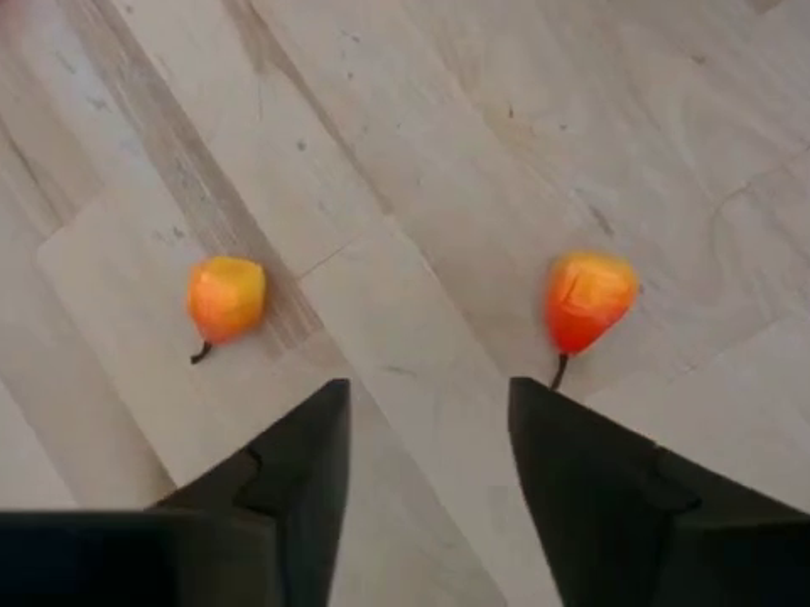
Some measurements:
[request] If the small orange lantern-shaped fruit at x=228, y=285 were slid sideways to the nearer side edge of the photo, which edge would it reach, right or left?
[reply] left
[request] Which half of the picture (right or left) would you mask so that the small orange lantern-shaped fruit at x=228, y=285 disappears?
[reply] left
